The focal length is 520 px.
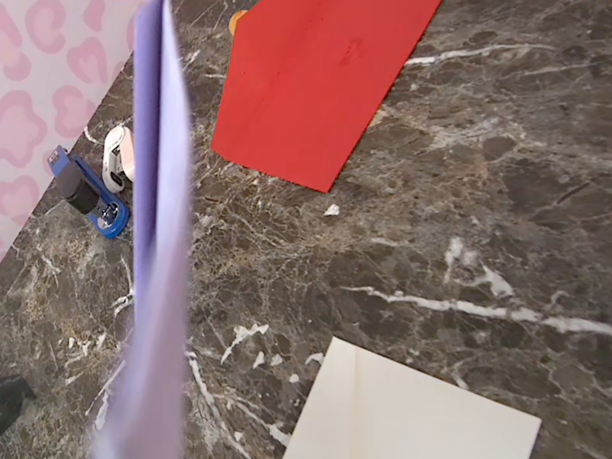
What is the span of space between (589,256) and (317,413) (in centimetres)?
16.1

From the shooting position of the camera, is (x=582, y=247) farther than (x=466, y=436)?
Yes

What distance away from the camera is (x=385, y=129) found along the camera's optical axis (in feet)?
1.34

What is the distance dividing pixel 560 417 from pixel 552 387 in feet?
0.04

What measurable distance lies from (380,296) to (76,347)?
0.27 metres

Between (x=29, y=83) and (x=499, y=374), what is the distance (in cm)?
55.8

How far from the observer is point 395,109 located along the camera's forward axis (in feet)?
1.36

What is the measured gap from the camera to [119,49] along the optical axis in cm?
65.5

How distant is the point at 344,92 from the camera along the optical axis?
437mm

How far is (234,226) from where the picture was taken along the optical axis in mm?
429

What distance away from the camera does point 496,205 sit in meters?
0.35

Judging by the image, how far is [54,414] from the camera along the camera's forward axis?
41.7cm

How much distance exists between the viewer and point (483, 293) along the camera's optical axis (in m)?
0.33

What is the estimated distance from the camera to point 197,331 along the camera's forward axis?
1.298ft

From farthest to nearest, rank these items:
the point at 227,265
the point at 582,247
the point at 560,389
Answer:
the point at 227,265, the point at 582,247, the point at 560,389

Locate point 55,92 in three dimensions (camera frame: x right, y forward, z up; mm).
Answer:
(-314, 605, 165)

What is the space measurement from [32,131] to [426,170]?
475 mm

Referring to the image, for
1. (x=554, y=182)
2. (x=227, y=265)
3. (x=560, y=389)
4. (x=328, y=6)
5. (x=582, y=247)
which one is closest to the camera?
(x=560, y=389)

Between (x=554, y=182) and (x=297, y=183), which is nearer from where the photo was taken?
(x=554, y=182)

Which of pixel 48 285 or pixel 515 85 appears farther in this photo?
pixel 48 285

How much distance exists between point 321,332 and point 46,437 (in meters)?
0.26

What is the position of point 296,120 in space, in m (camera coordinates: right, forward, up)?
(-0.012, 0.446, 0.083)

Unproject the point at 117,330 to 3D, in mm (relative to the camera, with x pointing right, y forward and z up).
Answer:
(-164, 430, -83)
